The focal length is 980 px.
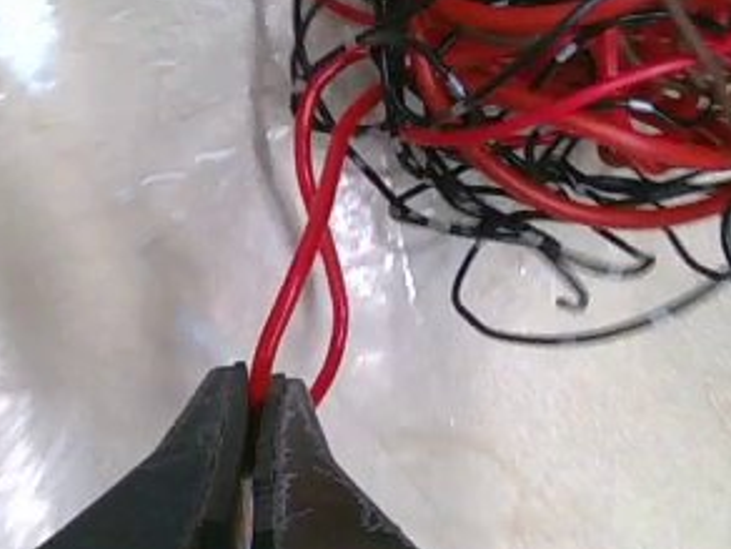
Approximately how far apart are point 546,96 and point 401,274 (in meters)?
0.059

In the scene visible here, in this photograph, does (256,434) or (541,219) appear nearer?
(256,434)

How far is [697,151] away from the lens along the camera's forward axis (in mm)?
139

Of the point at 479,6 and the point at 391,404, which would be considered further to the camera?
the point at 391,404

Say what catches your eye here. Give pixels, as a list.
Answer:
- red strand (301, 264)

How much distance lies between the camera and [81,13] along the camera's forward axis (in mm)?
158

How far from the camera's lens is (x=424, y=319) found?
0.191 meters

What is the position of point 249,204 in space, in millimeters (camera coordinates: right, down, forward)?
(-21, -13, 175)

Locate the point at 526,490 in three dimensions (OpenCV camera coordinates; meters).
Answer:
(0.034, 0.045, 0.209)

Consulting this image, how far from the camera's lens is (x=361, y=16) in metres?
0.166

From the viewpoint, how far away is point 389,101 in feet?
0.513

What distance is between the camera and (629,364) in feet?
0.678

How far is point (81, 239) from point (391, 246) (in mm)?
57

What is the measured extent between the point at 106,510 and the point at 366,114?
0.306 feet

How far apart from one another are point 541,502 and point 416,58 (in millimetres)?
106

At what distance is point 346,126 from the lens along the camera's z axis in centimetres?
16.4

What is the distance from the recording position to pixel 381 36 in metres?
0.150

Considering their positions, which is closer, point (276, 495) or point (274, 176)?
point (276, 495)
